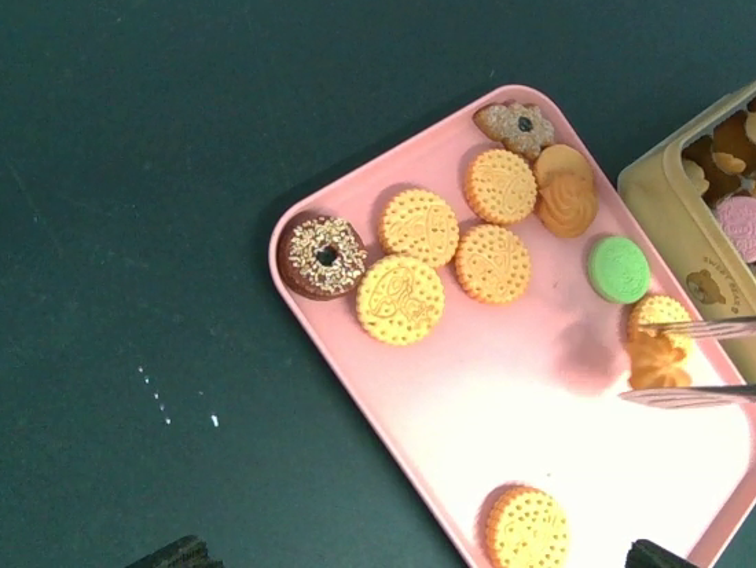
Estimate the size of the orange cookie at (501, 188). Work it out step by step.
True size ≈ 4.7 cm
Opposite edges: (501, 149), (501, 223)
Apparent size = 223 - 149 = 74 px
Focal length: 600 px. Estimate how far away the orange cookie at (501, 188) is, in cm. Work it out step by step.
Depth = focal length × true size / apparent size = 600 × 4.7 / 74 = 38.1 cm
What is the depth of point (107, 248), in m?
0.282
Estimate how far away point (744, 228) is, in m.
0.379
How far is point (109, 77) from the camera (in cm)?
30.3
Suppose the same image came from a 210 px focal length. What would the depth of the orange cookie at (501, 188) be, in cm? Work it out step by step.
Depth = focal length × true size / apparent size = 210 × 4.7 / 74 = 13.3 cm
